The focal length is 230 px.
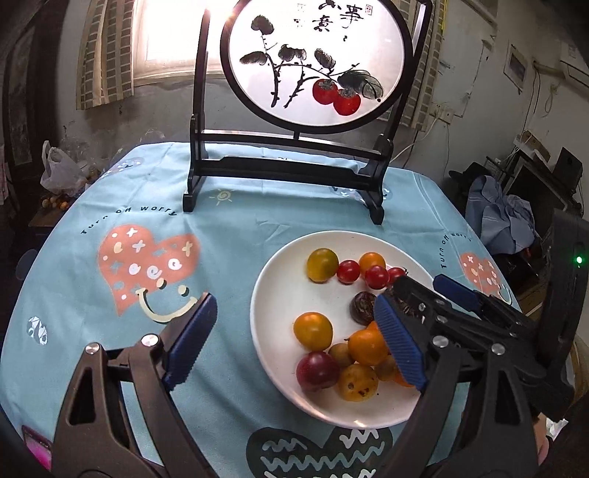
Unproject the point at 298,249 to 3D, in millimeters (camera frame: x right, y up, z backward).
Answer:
(5, -20, -284)

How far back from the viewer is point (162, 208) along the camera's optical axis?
32.8 cm

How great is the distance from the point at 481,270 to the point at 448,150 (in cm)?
99.6

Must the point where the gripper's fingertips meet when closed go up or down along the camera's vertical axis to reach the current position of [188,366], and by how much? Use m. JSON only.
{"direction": "down", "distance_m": 0.019}

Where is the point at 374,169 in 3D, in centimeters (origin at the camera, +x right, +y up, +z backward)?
(15.9, 12.7, -41.7)

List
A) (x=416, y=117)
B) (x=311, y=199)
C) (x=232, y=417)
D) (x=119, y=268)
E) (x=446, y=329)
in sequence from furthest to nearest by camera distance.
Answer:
(x=416, y=117) > (x=311, y=199) > (x=119, y=268) > (x=232, y=417) > (x=446, y=329)

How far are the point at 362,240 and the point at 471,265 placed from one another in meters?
0.257

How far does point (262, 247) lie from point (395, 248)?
195 mm

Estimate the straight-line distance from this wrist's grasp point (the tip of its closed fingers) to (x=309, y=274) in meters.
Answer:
0.147

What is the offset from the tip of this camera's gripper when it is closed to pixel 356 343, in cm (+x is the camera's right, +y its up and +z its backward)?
(5.5, -6.3, -4.8)

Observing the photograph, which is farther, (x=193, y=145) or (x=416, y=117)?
(x=416, y=117)

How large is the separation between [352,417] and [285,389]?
70mm

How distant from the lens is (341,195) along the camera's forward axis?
1.515 ft

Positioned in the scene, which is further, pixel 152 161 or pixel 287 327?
pixel 152 161

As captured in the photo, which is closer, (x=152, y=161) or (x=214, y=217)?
(x=214, y=217)

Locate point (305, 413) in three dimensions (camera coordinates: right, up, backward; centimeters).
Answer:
(1.0, -17.0, -16.3)

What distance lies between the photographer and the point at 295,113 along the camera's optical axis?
1.100 ft

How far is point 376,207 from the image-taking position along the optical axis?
0.410 metres

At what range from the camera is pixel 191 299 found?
233 mm

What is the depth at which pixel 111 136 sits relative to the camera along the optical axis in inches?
31.30

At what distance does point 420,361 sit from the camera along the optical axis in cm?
6.3

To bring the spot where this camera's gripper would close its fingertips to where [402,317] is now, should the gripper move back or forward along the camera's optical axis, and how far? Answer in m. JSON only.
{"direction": "back", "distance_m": 0.041}

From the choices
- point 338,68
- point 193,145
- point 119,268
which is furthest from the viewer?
point 193,145

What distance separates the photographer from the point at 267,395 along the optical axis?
0.172 m

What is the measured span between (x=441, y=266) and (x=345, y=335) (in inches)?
9.12

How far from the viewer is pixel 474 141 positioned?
956 millimetres

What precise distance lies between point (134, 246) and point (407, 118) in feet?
3.248
